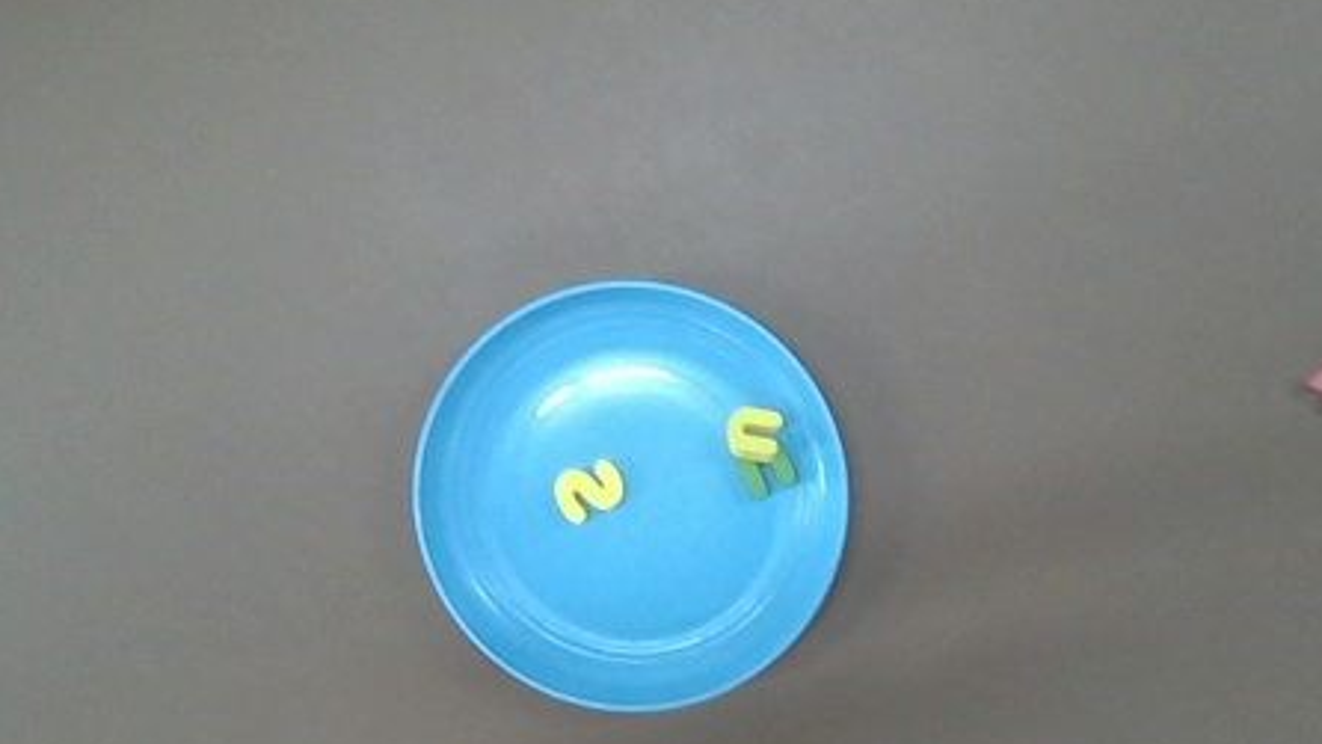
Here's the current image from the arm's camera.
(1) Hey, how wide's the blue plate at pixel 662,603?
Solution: about 19.6 cm
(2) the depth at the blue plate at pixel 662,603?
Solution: about 54.5 cm
